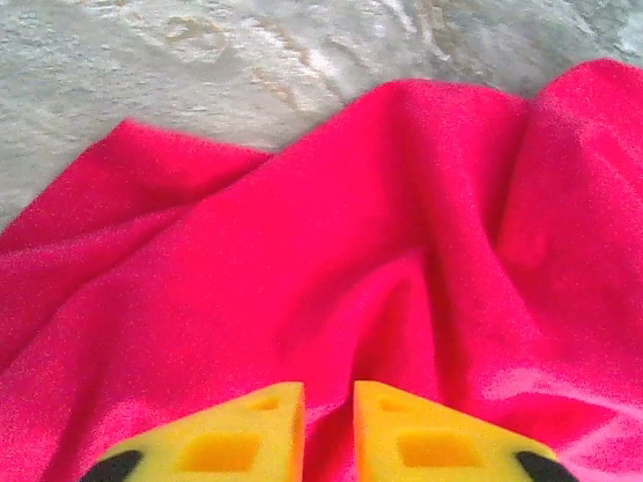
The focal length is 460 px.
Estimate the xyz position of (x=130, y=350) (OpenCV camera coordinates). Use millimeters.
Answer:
(-57, 33, 135)

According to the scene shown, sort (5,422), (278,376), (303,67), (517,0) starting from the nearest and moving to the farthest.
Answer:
(5,422)
(278,376)
(303,67)
(517,0)

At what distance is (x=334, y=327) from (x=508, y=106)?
12.6 cm

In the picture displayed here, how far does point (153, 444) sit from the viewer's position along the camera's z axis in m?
0.066

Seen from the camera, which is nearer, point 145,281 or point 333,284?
point 145,281

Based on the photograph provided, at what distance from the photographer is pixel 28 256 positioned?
130 mm

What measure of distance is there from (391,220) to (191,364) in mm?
88

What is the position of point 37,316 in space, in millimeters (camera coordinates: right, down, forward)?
(-82, 22, 131)

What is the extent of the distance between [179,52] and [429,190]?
0.102 metres

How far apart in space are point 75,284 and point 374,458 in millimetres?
110

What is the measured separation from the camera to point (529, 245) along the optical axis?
0.165 m

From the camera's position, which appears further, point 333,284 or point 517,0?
point 517,0

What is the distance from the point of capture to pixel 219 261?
0.150 m

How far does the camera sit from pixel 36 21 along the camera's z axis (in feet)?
0.446

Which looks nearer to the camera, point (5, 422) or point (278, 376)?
point (5, 422)

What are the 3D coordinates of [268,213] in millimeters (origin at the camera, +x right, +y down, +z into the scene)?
(-19, -10, 162)

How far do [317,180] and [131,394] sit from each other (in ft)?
0.313

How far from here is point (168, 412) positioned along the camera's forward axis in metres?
0.135

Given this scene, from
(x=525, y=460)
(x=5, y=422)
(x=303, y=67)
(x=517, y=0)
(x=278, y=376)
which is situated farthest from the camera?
(x=517, y=0)

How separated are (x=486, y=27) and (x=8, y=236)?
0.779ft

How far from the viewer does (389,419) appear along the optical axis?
7.3cm

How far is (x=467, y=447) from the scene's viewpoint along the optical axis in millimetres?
67

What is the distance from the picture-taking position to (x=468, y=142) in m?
0.183
